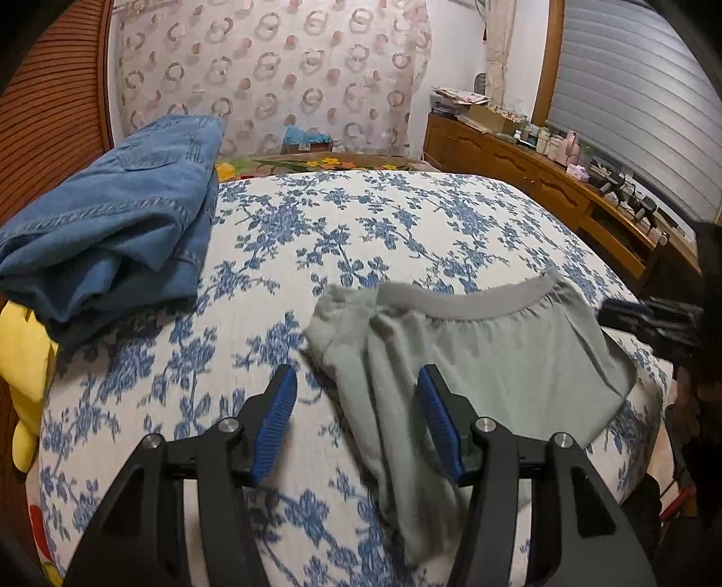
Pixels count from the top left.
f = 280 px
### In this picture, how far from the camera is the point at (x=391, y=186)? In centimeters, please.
35.1

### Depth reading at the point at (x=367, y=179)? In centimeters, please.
35.9

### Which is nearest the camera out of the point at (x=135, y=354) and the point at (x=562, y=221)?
point at (x=135, y=354)

